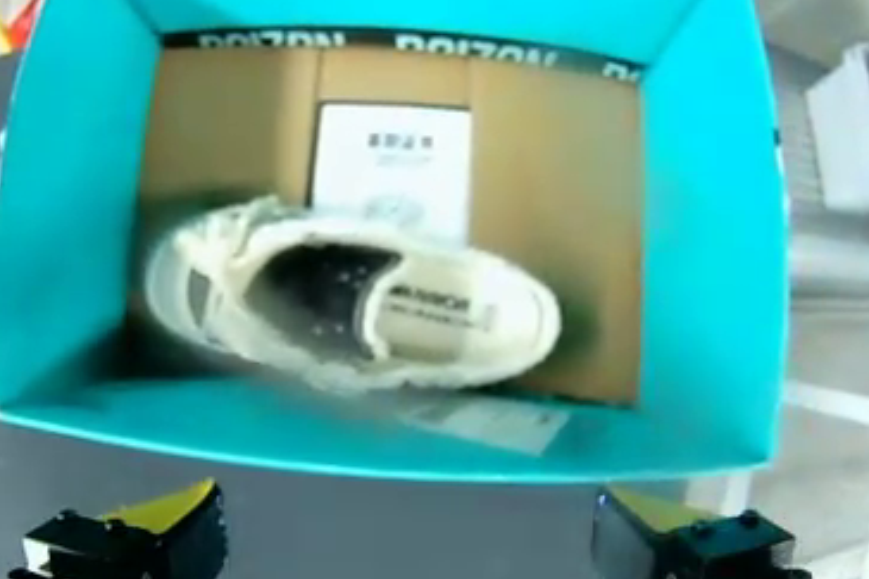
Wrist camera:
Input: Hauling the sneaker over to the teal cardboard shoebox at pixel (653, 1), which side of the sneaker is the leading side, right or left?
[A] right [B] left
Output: [A] right
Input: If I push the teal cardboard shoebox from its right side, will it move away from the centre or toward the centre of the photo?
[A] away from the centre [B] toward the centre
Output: [B] toward the centre
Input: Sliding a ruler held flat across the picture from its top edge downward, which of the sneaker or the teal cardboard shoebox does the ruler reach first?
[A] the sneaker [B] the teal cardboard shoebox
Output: [B] the teal cardboard shoebox
